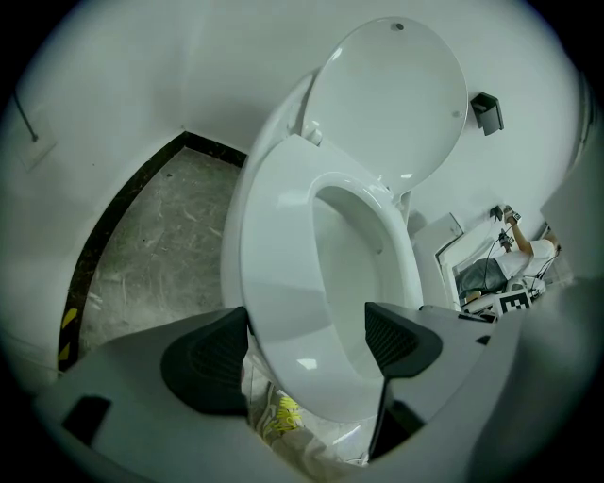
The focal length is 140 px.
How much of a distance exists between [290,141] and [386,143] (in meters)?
0.225

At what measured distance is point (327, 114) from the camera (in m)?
0.214

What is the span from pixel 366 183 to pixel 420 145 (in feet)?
0.598

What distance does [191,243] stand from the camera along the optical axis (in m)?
0.424

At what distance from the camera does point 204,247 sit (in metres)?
0.447

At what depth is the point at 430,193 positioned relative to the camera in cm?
72.0

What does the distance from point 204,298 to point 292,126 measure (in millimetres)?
515

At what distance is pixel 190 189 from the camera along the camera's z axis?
1.605 ft

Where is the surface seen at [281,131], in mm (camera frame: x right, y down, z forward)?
(-38, -182, 203)

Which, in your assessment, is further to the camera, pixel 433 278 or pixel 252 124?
pixel 433 278

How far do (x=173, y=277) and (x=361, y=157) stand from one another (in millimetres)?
622

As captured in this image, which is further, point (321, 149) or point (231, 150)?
point (231, 150)

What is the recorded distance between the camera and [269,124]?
0.563 feet

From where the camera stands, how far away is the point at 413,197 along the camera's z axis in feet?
2.525

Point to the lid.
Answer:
[387,95]

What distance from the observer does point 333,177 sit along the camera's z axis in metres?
0.227

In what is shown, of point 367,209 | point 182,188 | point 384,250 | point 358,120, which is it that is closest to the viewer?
point 358,120

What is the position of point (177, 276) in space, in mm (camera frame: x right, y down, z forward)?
(-398, 114, 358)

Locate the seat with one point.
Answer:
(284, 283)
